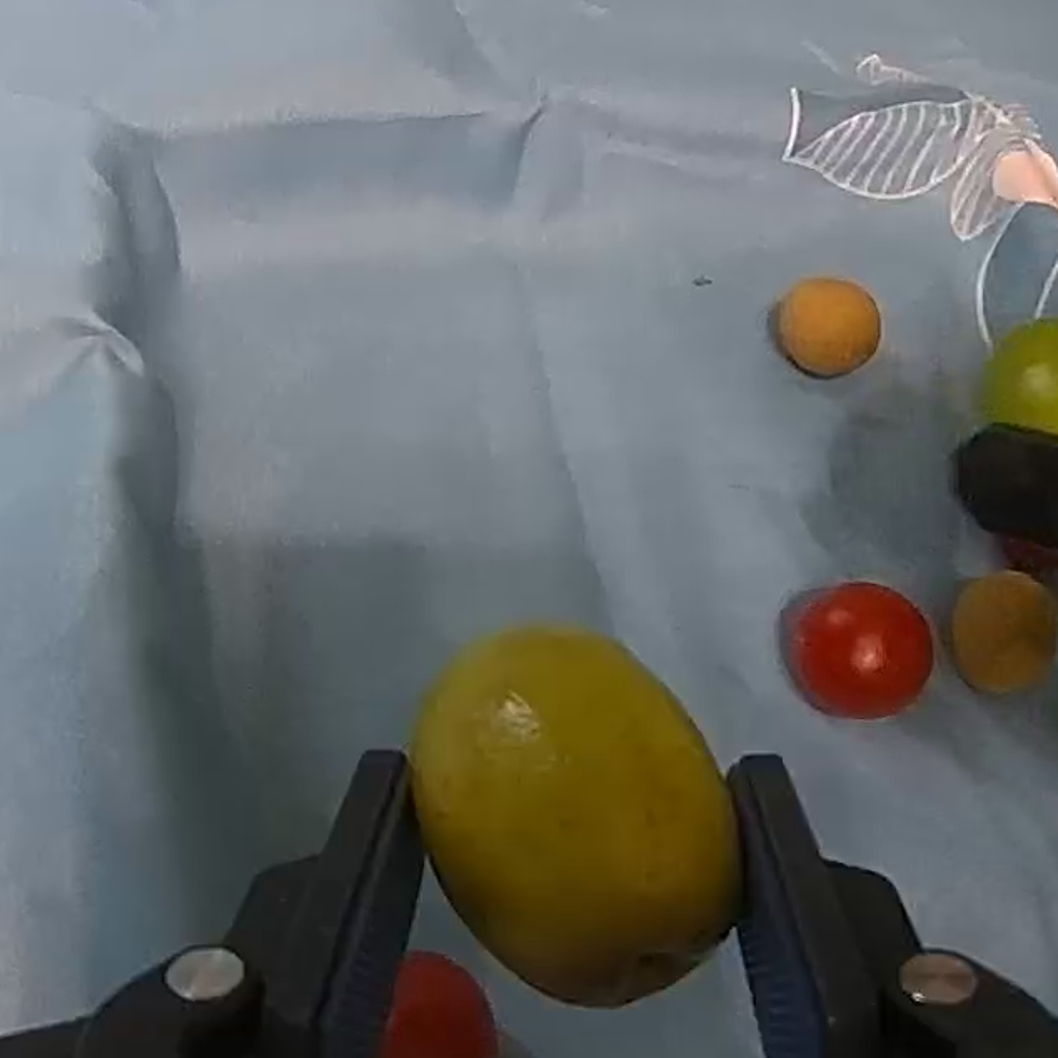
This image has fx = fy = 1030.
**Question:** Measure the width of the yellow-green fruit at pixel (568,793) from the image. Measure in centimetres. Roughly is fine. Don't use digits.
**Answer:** three centimetres

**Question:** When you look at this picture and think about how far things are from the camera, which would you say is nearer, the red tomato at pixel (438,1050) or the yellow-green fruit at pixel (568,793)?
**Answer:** the yellow-green fruit

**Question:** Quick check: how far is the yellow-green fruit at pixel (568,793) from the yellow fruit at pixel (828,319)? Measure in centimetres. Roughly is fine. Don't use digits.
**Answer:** nineteen centimetres

